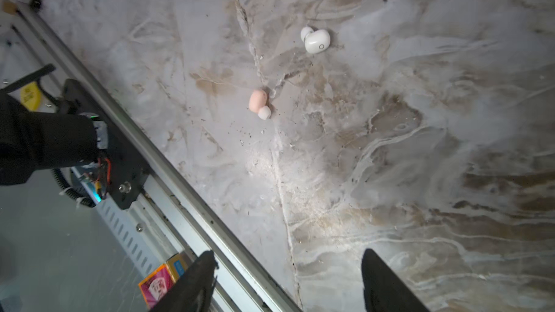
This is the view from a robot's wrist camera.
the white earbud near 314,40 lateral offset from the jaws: right: 2.4 cm
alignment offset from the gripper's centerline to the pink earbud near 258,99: left: 2.6 cm and up: 3.7 cm
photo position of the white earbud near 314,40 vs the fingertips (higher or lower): higher
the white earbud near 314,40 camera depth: 16.9 cm
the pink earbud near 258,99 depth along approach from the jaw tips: 12.6 cm
